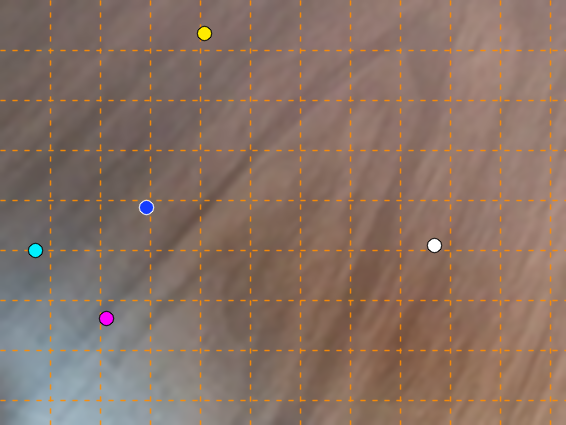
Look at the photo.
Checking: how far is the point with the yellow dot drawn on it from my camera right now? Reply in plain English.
In this image, the depth of the point with the yellow dot drawn on it is roughly 0.147 m.
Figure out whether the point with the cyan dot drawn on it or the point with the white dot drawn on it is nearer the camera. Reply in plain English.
From the camera's viewpoint, the closer of the point with the white dot drawn on it and the point with the cyan dot drawn on it is the point with the cyan dot drawn on it.
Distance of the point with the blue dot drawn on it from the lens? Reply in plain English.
The estimated depth of the point with the blue dot drawn on it from the camera is 0.128 m.
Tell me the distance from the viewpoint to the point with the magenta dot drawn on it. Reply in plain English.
The point with the magenta dot drawn on it sits 0.117 m from the camera.
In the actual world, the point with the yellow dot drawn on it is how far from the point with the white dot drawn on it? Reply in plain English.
Straight-line distance, the point with the yellow dot drawn on it to the point with the white dot drawn on it: 0.064 m.
